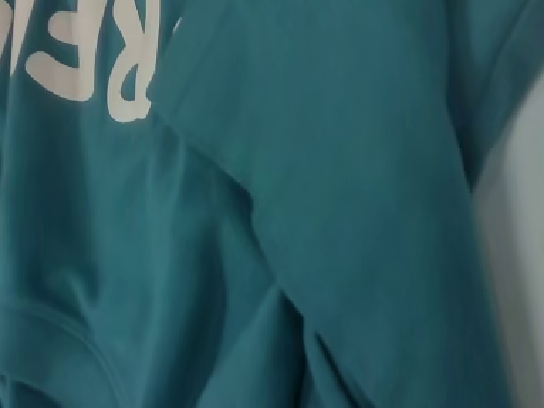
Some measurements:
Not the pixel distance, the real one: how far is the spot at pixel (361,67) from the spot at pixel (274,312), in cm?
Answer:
7.4 cm
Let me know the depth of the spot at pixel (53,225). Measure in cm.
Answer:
32.7 cm
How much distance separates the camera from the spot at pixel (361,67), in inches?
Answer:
9.2 in
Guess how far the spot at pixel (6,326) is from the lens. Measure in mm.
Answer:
324 mm
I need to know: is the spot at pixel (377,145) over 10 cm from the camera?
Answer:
yes
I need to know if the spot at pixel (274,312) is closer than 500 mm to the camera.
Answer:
yes
